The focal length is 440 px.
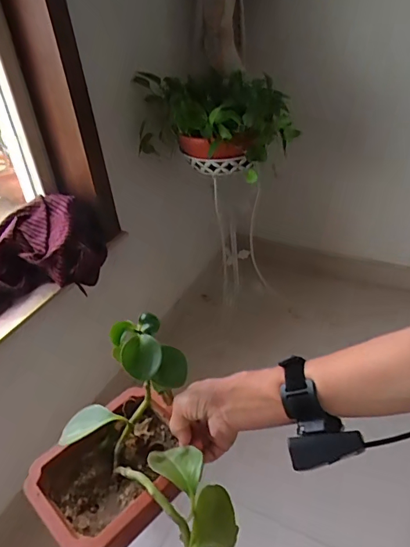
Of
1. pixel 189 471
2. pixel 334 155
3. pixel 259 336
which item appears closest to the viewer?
pixel 189 471

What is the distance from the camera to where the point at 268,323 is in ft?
6.299

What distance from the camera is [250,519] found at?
4.129 ft

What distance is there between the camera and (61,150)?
1.221 m

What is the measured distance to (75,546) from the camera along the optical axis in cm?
42.7

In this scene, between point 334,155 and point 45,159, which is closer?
point 334,155

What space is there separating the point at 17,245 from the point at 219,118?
0.630m

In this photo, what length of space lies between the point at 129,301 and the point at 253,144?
0.777 meters

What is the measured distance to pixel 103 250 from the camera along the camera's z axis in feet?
4.076

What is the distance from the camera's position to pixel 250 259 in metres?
1.768

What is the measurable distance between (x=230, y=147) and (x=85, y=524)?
1.038m

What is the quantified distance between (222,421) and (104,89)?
1103mm

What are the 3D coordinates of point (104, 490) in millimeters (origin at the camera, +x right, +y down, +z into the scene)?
(-117, 253, 510)

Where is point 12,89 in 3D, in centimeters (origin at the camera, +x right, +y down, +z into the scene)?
(-47.4, -45.4, 107.9)

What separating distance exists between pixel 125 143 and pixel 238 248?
588mm

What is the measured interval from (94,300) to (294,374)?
1310 mm

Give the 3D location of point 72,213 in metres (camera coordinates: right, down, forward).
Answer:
(-0.353, -0.160, 1.164)

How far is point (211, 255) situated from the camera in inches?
66.74

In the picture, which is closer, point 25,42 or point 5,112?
point 25,42

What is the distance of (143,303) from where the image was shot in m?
1.717

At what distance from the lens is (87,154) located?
119.9 centimetres

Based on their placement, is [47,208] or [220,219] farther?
[220,219]

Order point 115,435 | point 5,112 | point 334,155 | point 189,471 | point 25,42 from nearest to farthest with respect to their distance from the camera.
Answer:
point 189,471
point 115,435
point 334,155
point 25,42
point 5,112
